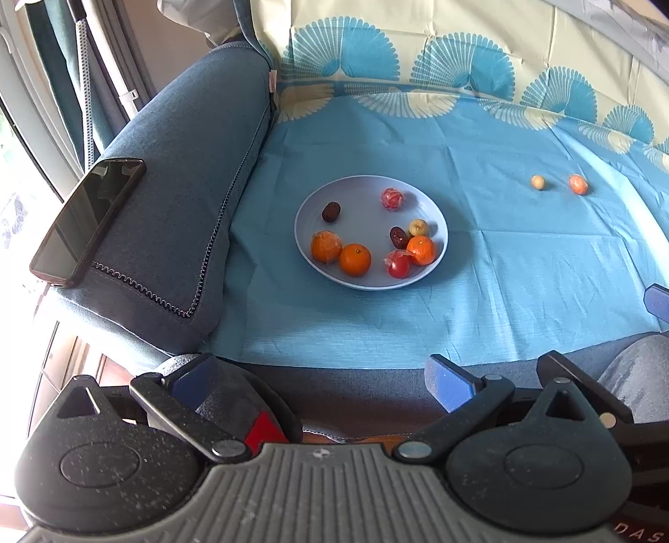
For this image, is the camera closer to pixel (432,322) or not, when compared with pixel (93,390)?
[A] Yes
[B] No
Answer: B
How long would a straight line from pixel (432,322) to pixel (106,307) be?
[A] 33.3 centimetres
[B] 19.6 centimetres
Answer: A
Depth to pixel (66,234), please.
[A] 11.6 centimetres
[B] 3.2 centimetres
[C] 6.1 centimetres
[D] 22.1 centimetres
Answer: D
Pixel (136,69) is further than pixel (118,297) by how much?
[A] 73.5 centimetres
[B] 47.5 centimetres
[C] 176.2 centimetres
[D] 113.8 centimetres
Answer: B
Pixel (93,390) from pixel (118,297), distance?
[A] 19.3 centimetres
[B] 37.2 centimetres
[C] 71.9 centimetres
[D] 10.0 centimetres
Answer: A
What depth would a depth sensor at the camera report for pixel (336,57)?
[A] 34.7 centimetres
[B] 58.9 centimetres
Answer: B
